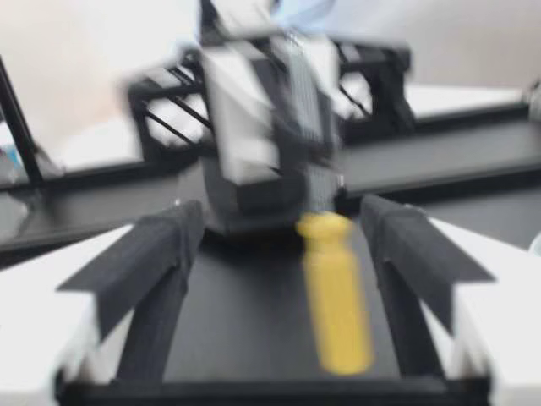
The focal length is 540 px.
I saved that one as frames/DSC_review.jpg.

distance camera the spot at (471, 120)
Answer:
792 millimetres
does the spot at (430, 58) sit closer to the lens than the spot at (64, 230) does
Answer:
no
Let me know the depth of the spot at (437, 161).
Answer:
708 millimetres
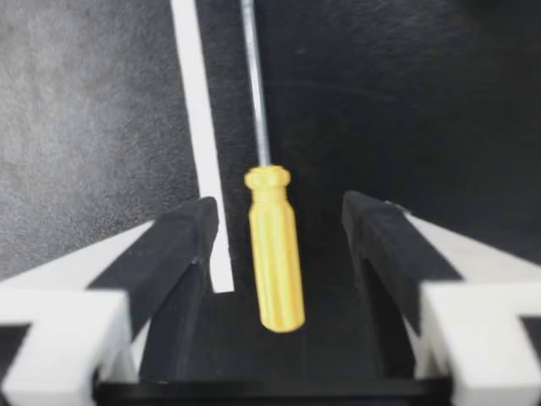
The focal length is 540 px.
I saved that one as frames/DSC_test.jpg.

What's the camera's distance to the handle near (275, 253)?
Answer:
214 millimetres
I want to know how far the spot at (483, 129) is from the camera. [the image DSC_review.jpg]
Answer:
775 millimetres
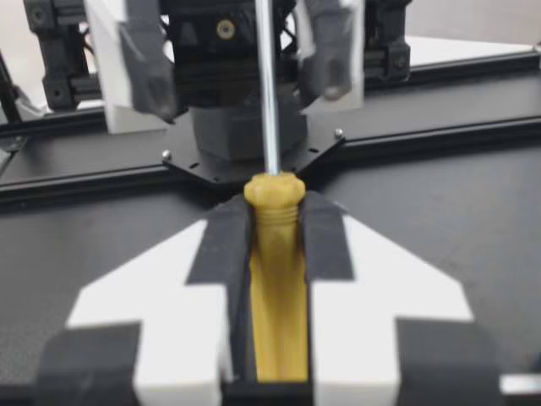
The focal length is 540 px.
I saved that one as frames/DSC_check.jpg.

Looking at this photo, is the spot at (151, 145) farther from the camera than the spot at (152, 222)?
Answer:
yes
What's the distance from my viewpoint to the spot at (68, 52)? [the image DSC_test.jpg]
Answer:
225 millimetres
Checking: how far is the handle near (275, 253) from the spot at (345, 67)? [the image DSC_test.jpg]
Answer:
81 millimetres
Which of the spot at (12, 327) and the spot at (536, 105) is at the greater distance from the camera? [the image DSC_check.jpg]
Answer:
the spot at (536, 105)
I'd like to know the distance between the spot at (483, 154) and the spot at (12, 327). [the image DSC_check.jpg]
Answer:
488 millimetres
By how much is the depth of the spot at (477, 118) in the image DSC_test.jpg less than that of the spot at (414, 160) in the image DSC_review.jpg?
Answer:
495 millimetres
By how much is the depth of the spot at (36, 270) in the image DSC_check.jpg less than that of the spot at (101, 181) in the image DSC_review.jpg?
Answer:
287 millimetres
